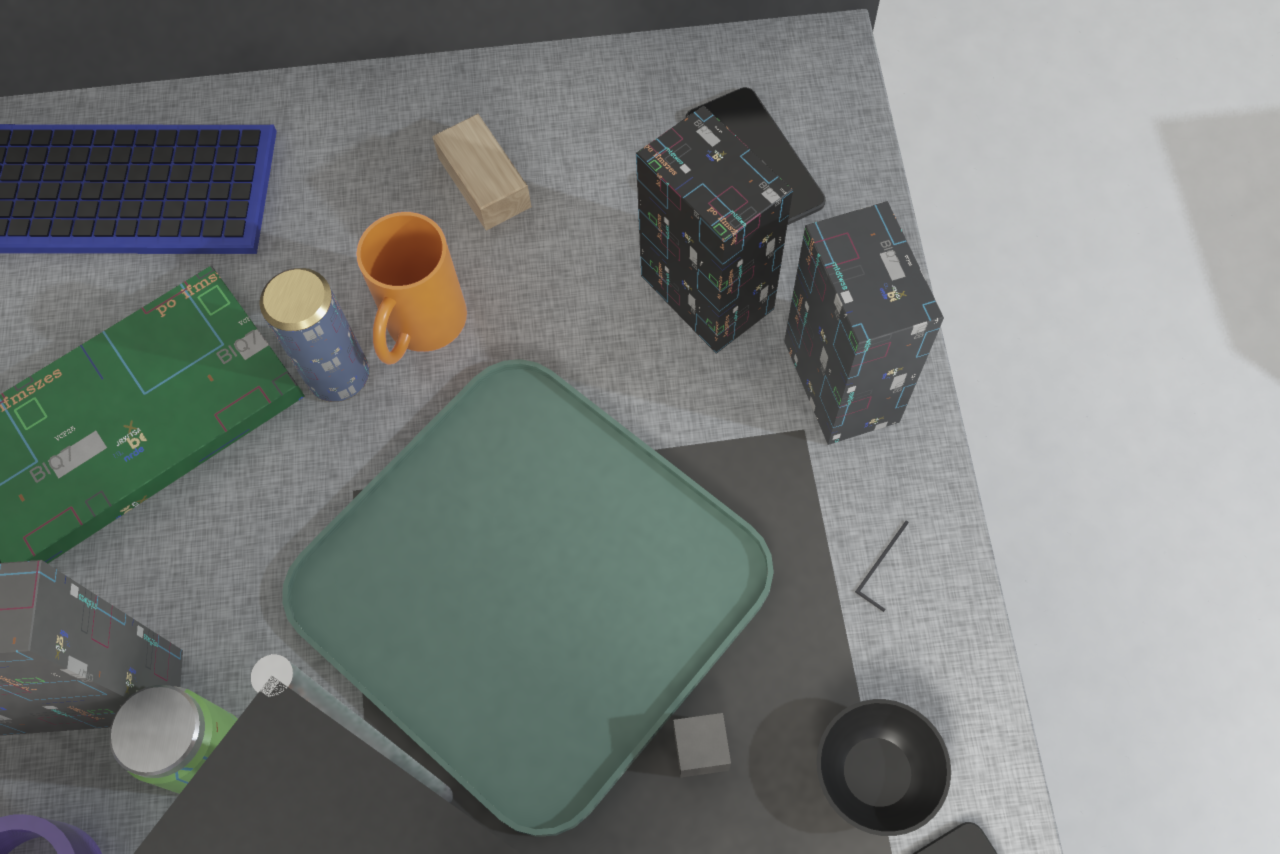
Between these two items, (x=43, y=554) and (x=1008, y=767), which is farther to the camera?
(x=43, y=554)

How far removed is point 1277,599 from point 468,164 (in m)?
1.244

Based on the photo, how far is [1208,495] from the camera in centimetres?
171.8

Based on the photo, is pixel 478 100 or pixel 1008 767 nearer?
pixel 1008 767

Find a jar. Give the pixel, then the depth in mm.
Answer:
(167, 734), 818 mm

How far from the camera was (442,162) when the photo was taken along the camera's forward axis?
1.110 metres

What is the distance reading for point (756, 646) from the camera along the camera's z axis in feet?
3.075

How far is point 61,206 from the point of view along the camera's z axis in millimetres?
1089

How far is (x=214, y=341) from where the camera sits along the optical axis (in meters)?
1.025

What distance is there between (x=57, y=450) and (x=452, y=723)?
38.9cm

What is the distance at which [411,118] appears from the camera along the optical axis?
113.8cm

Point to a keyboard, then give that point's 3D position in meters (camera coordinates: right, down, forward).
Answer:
(133,188), at (-0.446, -0.210, 1.094)

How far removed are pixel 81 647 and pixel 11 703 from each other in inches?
3.93

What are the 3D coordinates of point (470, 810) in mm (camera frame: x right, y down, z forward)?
(-122, 276, 895)

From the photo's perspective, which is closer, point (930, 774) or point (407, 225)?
point (930, 774)

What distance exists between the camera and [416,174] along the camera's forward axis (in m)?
1.114

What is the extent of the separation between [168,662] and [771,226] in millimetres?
547

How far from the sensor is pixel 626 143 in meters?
1.122

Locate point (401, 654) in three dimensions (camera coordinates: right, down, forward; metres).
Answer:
(-0.180, 0.172, 0.938)
